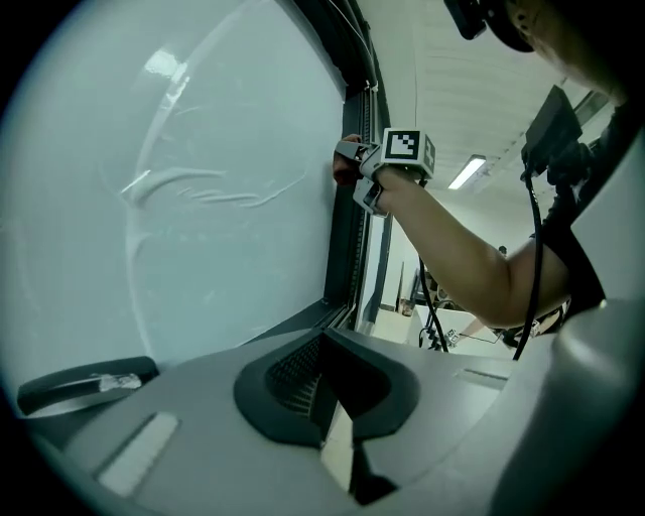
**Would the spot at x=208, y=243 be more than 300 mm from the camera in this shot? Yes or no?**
no

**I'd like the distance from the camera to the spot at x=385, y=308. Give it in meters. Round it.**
2.96 m

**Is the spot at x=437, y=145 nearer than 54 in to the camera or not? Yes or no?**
no

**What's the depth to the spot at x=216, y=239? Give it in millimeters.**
146 mm

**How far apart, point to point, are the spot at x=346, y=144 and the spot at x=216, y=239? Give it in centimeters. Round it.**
29 cm

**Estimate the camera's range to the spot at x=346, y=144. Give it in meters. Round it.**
0.27 m

